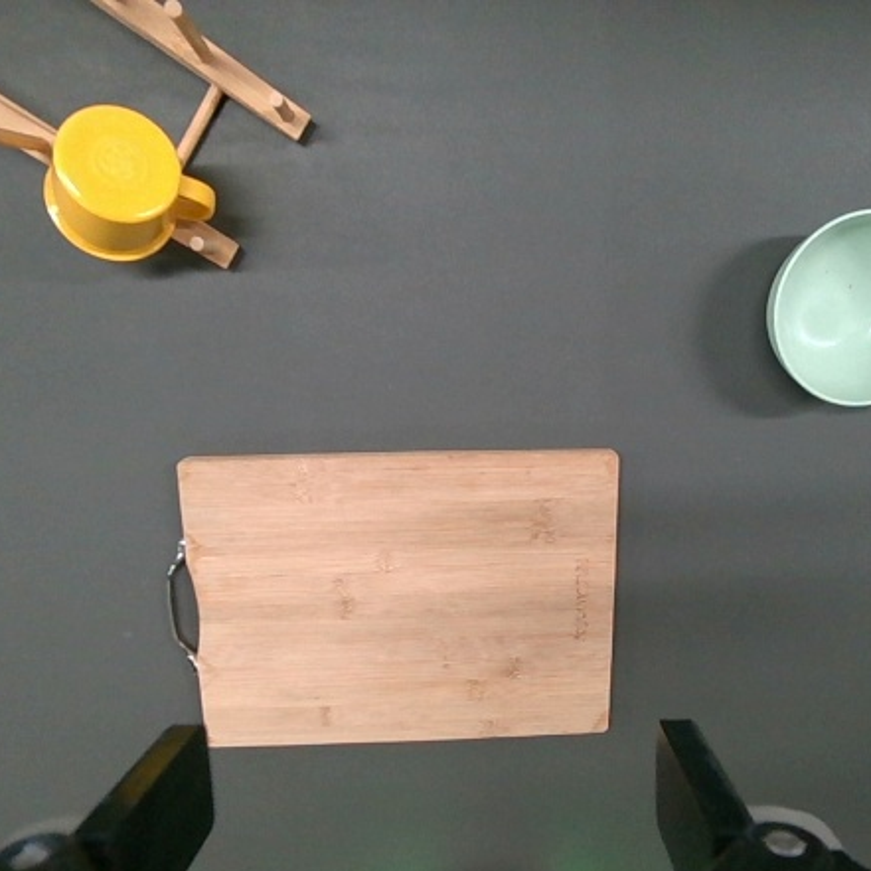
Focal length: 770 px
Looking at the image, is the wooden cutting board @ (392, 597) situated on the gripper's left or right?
left

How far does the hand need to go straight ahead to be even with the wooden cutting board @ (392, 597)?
435 mm

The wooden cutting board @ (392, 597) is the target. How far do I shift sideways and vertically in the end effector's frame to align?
left by 63 mm; down by 67 mm

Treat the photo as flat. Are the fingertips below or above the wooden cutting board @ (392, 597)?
below

